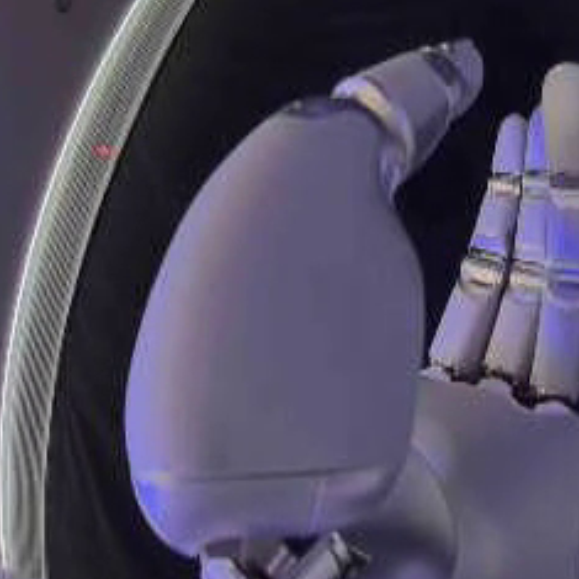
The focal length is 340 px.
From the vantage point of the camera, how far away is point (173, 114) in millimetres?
989

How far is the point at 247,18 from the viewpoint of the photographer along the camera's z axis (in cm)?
88.7

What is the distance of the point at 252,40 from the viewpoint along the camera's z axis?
83.9 centimetres

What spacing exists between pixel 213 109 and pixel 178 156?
14.4cm

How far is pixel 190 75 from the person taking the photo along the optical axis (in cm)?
99.0

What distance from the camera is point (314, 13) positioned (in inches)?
28.14

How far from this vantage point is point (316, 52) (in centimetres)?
67.6

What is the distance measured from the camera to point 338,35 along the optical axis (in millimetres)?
646

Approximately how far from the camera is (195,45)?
3.386 feet

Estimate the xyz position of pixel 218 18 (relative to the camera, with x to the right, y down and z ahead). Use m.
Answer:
(-0.295, -0.703, 0.996)

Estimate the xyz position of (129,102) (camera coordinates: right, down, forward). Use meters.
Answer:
(-0.637, -0.504, 1.146)

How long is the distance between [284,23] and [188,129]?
1.179 feet

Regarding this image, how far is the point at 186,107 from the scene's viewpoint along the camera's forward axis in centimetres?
95.4

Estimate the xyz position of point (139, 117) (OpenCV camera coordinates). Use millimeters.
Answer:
(-586, -460, 1149)
